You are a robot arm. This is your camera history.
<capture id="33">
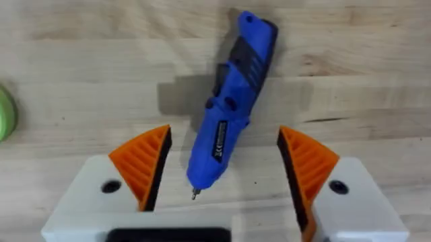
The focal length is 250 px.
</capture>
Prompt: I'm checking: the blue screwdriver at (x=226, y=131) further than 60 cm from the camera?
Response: No

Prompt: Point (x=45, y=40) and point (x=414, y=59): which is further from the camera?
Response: Point (x=414, y=59) sits farther back.

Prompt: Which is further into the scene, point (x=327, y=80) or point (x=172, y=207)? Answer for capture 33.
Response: I'd go with point (x=172, y=207).

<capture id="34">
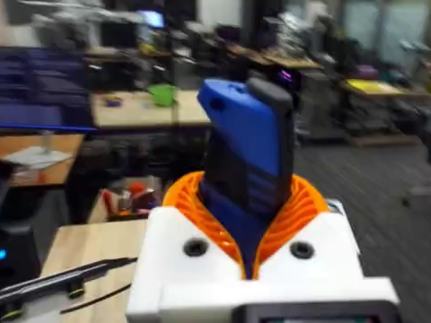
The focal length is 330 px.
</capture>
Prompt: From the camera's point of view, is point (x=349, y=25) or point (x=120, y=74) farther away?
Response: Point (x=349, y=25), it's more distant.

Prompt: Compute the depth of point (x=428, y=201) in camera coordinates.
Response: 264.5 cm or so.

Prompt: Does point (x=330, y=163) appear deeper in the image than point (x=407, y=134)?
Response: No

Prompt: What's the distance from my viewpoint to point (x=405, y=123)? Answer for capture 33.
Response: The camera is 34.7 cm from point (x=405, y=123).

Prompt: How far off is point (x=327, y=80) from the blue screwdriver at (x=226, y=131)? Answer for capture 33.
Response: Straight line: 15.0 cm.

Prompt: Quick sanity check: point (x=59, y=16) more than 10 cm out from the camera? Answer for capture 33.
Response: Yes

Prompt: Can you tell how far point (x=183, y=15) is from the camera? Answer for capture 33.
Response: Point (x=183, y=15) sits about 26.5 cm away.

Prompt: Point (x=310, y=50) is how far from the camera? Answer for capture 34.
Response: Maybe 426.2 cm.

